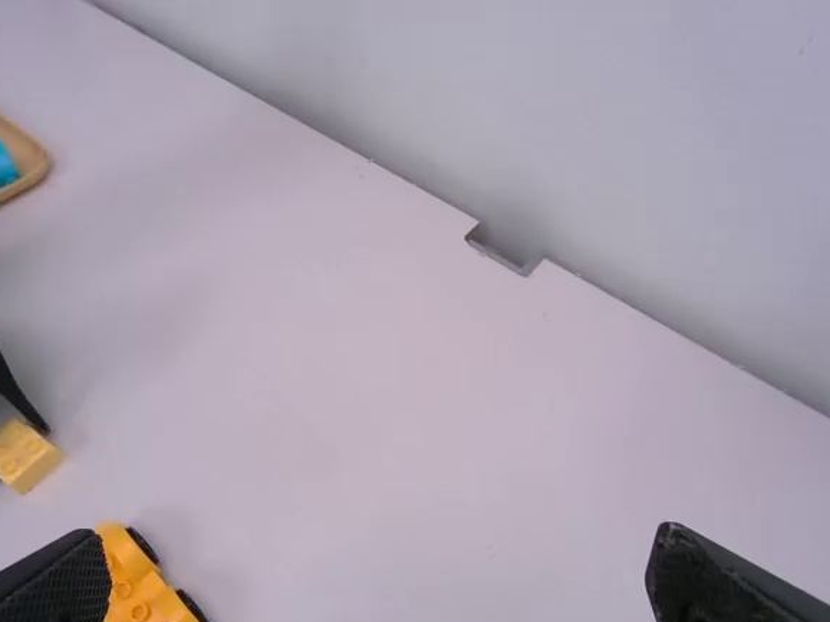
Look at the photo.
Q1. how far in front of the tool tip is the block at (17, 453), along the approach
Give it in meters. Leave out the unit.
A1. 0.21

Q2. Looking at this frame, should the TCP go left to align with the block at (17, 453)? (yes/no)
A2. yes

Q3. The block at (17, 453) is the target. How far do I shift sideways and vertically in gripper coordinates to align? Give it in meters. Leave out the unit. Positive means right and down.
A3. -0.22, 0.13

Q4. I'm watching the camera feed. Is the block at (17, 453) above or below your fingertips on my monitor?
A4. above

